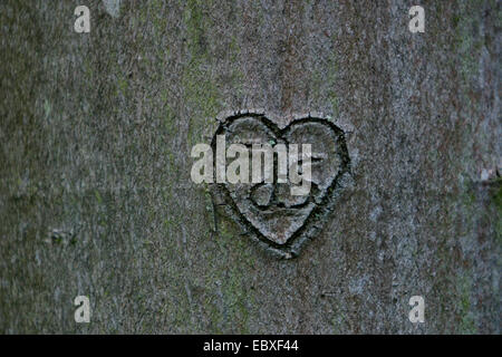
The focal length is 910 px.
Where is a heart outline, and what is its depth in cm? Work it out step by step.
Position in the image: (318, 208)
Opposite edges: (287, 258), (289, 121)
Size in pixels = √((289 − 287)² + (258 − 121)²) = 137 px
Real size ≈ 11.6 cm
Distance from the camera = focal length × real size ÷ size in pixels = 910 × 11.6 ÷ 137 = 77.1 cm
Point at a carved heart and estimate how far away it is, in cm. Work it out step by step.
Position in the image: (277, 198)
Opposite edges: (276, 252), (295, 119)
Size in pixels = √((295 − 276)² + (252 − 119)²) = 134 px
Real size ≈ 11.3 cm
Distance from the camera = focal length × real size ÷ size in pixels = 910 × 11.3 ÷ 134 = 76.7 cm
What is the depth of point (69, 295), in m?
0.79
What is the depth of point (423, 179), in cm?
78.1
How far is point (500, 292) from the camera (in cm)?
81.9
